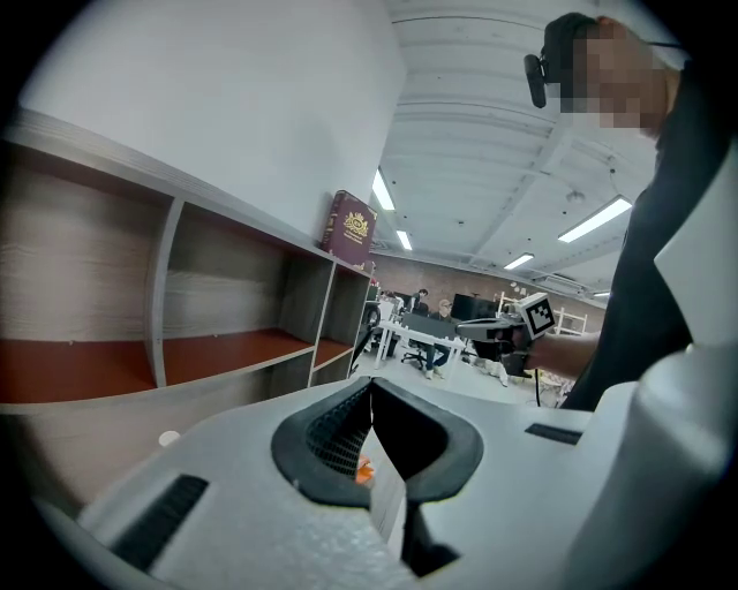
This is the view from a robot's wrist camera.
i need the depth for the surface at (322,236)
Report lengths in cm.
about 53 cm
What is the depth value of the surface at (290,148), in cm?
about 32 cm
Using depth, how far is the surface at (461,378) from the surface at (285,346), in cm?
about 356 cm
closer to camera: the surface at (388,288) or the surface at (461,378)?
the surface at (461,378)
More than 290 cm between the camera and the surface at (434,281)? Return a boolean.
true
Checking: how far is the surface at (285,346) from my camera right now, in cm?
about 35 cm
